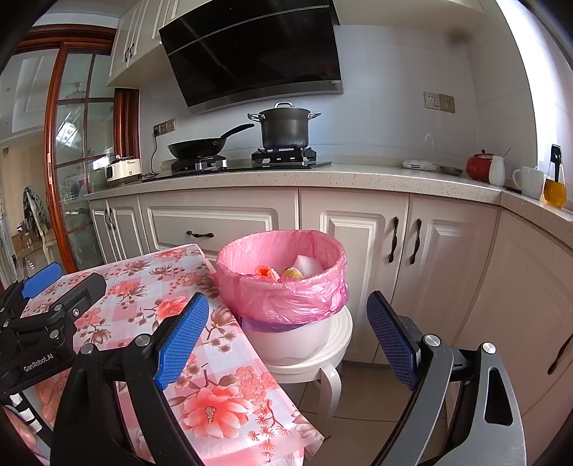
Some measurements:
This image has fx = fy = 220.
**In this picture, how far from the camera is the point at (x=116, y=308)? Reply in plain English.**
Looks like 32.9 centimeters.

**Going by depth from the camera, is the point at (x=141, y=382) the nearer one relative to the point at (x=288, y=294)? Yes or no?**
Yes.

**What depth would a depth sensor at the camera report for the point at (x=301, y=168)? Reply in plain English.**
61.8 centimeters from the camera.

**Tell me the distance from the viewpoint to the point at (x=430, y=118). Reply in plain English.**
Depth: 80.6 centimeters.

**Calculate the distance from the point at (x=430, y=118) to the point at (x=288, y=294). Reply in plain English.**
About 108.6 centimeters.

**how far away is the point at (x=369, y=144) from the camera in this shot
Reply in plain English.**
I'd say 96.7 centimeters.

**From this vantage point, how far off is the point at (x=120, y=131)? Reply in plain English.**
Close to 129.0 centimeters.

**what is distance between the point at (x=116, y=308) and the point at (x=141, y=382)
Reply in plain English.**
Straight line: 42.2 centimeters.

